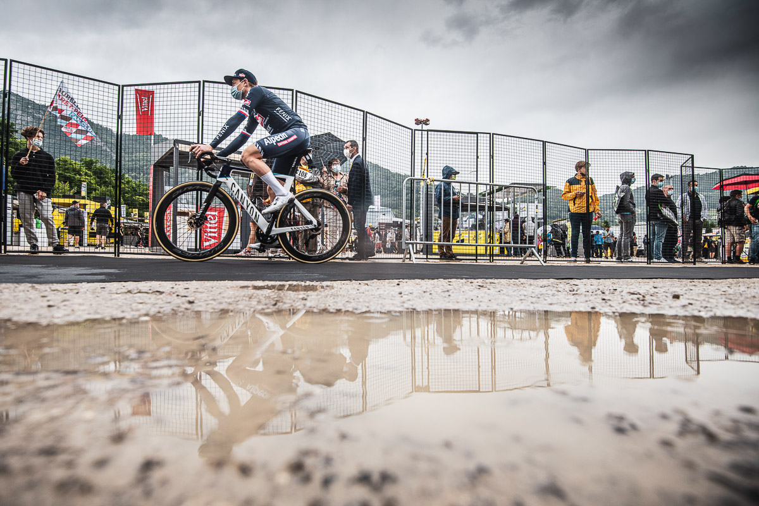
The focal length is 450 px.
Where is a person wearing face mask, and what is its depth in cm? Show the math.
Pixel: (267, 147)
Endpoints: (238, 69), (288, 202)
Size in pixels = √((288 - 238)² + (202 - 69)²) = 142 px
Real size ≈ 128.2 cm
Depth = focal length × real size / size in pixels = 450 × 128.2 / 142 = 406.3 cm
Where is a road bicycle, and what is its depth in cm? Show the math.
Pixel: (219, 217)
Endpoints: (154, 212), (350, 223)
Size in pixels = √((350 - 154)² + (223 - 212)²) = 196 px
Real size ≈ 178.6 cm
Depth = focal length × real size / size in pixels = 450 × 178.6 / 196 = 410.1 cm
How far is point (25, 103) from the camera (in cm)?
581.6
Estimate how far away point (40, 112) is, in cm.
582.7
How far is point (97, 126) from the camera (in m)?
6.124
